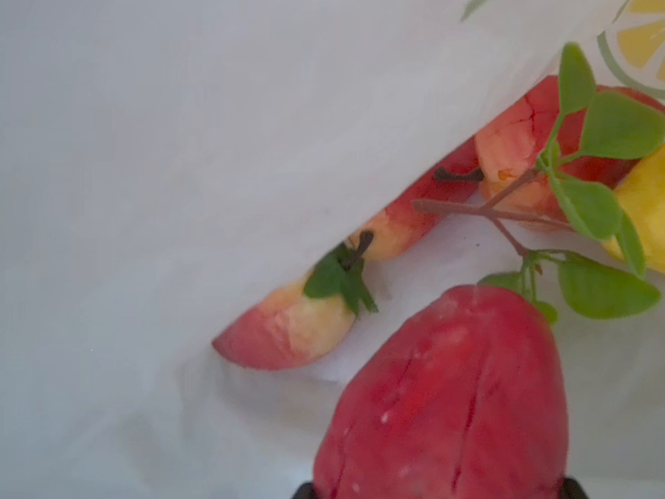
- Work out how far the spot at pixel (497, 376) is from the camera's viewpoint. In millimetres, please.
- Close to 80 millimetres.
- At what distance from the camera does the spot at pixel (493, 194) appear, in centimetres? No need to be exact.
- Roughly 16 centimetres.
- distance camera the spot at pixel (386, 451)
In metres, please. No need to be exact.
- Roughly 0.08 metres from the viewpoint.
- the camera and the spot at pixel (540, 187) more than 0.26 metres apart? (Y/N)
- N
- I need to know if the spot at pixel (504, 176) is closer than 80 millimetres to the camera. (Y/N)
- N
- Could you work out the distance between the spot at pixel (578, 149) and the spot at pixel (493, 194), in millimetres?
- Roughly 35 millimetres.
